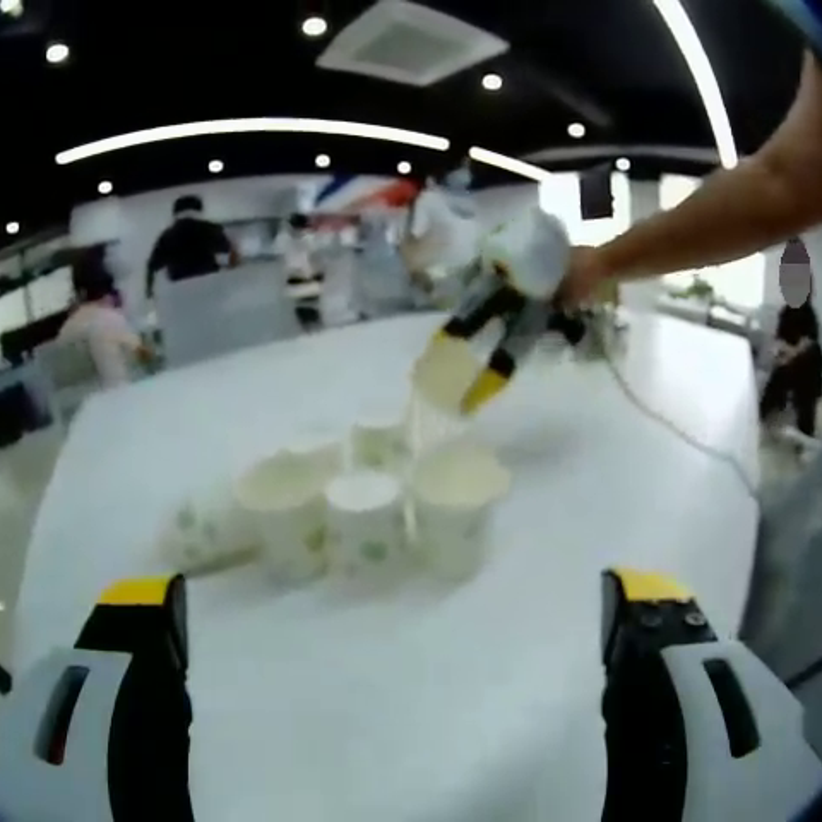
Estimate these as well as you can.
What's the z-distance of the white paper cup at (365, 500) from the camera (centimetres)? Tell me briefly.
The z-distance from the camera to the white paper cup at (365, 500) is 23.9 cm.

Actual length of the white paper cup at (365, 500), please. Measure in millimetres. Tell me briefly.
The maximum extent of the white paper cup at (365, 500) is roughly 79 mm.

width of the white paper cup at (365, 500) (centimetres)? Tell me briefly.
Measured across, the white paper cup at (365, 500) comes to 5.2 cm.

